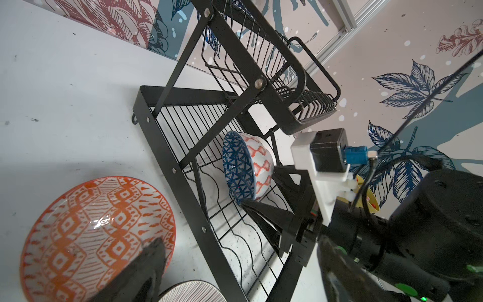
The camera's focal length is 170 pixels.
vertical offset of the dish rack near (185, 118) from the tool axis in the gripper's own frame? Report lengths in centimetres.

down 4

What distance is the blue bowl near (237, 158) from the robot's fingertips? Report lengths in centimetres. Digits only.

22

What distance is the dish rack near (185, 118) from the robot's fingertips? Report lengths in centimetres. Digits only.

37

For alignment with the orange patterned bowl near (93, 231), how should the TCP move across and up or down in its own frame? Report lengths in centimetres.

left 16, then down 7

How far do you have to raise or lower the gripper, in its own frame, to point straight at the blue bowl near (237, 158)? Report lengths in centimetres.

down 7

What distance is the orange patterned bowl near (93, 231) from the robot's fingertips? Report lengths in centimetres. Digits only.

19

